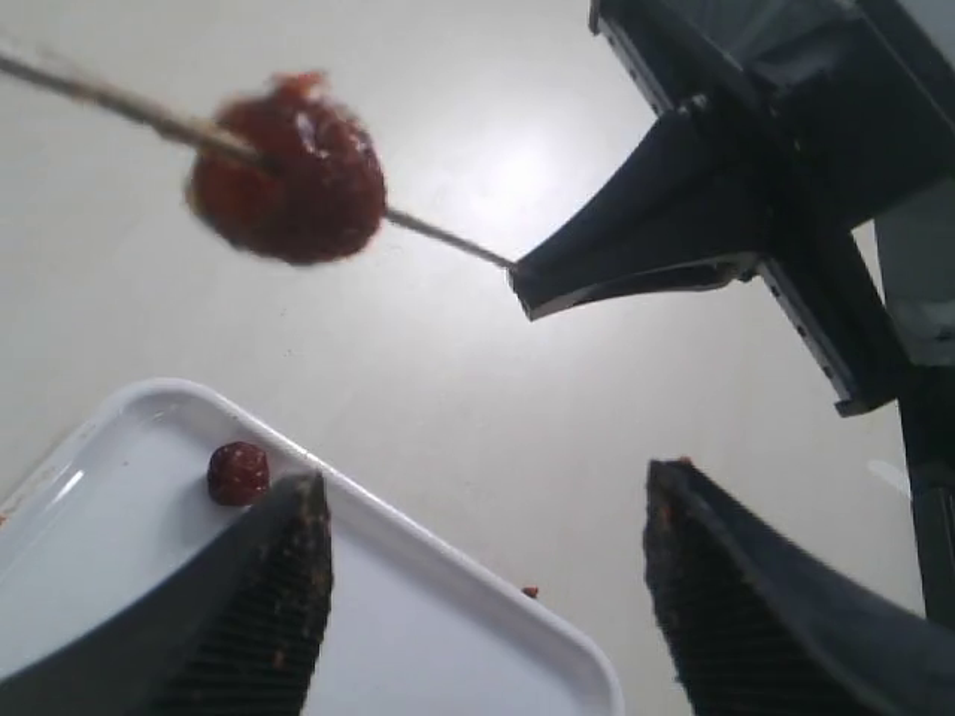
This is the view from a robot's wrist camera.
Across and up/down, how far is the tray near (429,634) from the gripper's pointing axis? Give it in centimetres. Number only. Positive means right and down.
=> [-2.1, 16.4]
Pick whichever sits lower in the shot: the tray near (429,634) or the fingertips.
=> the tray near (429,634)
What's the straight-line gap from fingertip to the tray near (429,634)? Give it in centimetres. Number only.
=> 22.3
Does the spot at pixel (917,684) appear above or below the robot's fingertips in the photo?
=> below
